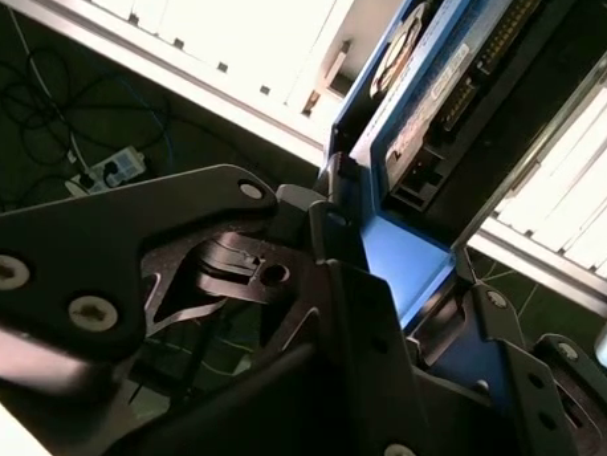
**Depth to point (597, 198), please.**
~45.9 centimeters.

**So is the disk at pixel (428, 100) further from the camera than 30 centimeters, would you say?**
No.

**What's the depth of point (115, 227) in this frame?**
~8.6 centimeters.

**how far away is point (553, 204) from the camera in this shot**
~46.7 centimeters.

